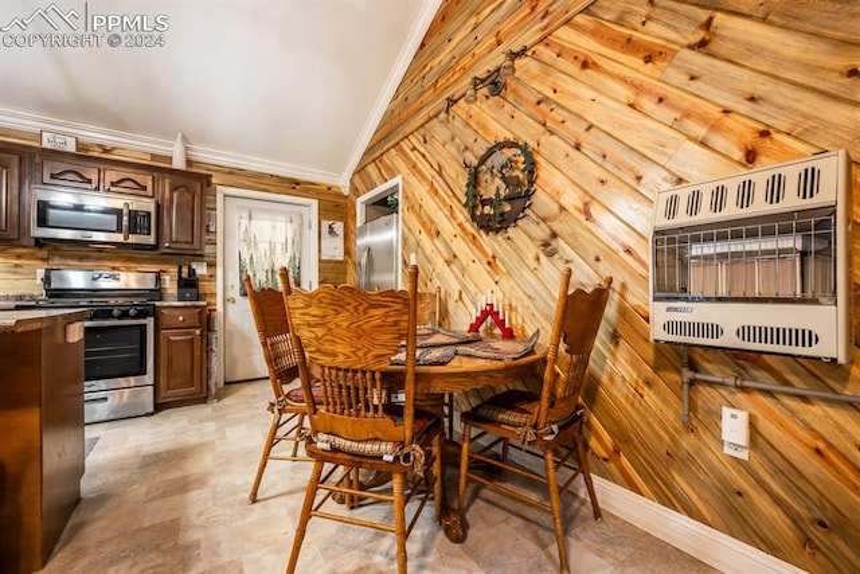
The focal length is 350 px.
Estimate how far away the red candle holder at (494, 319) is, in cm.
216.0
